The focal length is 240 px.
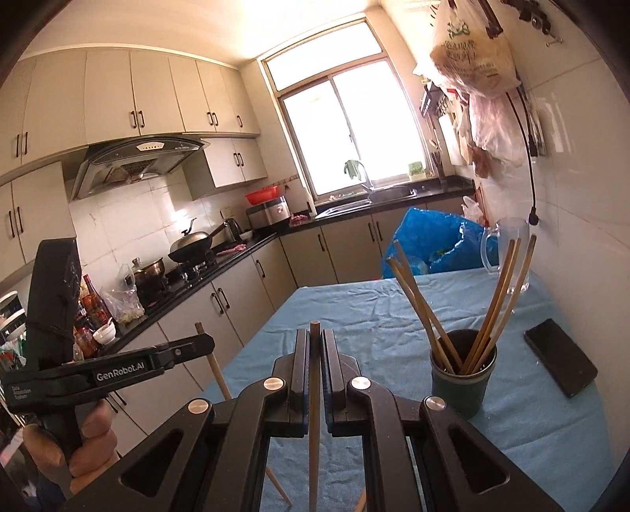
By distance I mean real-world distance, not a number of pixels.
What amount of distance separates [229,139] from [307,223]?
1044mm

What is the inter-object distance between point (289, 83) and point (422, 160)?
4.814 feet

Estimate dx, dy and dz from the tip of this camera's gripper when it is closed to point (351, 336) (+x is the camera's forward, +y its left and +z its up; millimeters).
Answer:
(354, -83, -95)

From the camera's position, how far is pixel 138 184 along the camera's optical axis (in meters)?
1.311

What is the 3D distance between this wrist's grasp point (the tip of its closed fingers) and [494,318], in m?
0.224

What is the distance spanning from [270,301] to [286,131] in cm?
156.5

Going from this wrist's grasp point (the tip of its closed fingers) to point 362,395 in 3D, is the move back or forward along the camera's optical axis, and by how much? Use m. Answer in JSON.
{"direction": "back", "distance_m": 0.057}

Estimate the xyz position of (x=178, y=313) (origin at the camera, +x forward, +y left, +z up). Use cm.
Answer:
(100.6, 62.2, -19.0)

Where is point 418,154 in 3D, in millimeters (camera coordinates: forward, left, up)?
(1721, -914, 999)

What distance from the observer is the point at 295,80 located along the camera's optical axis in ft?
5.895

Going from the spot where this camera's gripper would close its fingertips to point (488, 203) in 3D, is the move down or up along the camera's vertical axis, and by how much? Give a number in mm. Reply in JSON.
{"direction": "up", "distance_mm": 391}

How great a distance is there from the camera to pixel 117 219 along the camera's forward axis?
1.168 metres

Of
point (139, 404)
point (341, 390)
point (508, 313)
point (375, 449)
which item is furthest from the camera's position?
point (139, 404)

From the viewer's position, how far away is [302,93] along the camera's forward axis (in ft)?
6.066

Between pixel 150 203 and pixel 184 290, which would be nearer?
pixel 184 290

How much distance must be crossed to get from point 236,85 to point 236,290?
1.991 m

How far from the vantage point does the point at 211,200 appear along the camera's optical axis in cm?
195.0

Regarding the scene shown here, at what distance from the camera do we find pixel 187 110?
1.269m

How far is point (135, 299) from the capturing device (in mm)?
884

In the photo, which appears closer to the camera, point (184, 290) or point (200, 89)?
point (184, 290)

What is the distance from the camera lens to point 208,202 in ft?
6.286

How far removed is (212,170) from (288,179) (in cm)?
79.4

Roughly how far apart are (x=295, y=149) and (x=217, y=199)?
870 millimetres

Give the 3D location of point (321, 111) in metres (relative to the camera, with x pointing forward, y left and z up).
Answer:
(1.873, -0.097, 1.492)

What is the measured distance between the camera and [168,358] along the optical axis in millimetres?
139

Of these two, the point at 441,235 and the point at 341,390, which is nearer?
the point at 341,390

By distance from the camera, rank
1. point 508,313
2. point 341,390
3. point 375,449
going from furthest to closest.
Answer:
point 508,313
point 341,390
point 375,449
